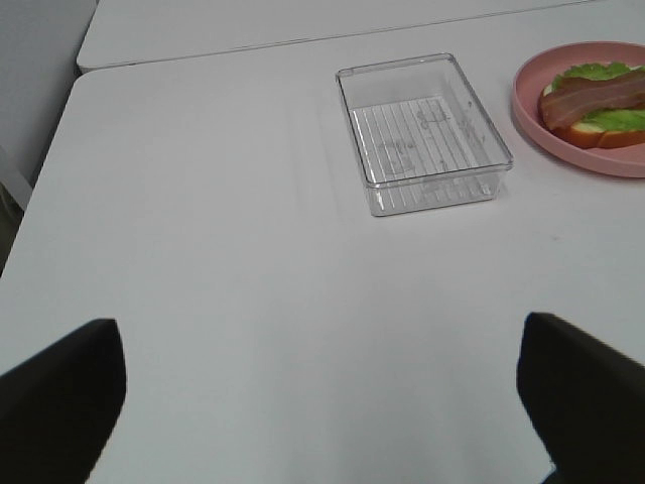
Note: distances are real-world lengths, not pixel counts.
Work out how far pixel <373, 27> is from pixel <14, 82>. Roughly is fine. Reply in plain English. The distance is about 46 cm.
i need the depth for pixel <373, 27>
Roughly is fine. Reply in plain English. I'd say 71 cm.
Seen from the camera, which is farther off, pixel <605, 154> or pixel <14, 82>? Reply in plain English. Pixel <14, 82> is more distant.
